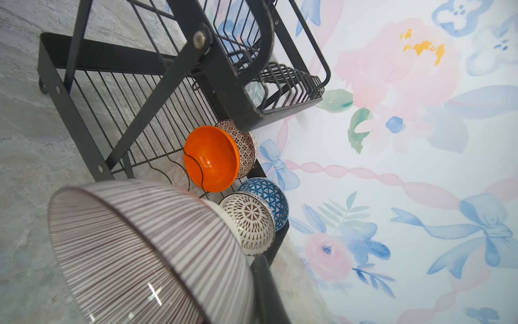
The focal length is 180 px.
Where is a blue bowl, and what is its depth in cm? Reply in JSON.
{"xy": [263, 187], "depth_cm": 37.1}
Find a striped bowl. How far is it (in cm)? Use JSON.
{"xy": [112, 254], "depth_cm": 10.6}
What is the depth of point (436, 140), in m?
0.33
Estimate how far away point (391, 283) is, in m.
0.44
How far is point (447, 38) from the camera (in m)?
0.29
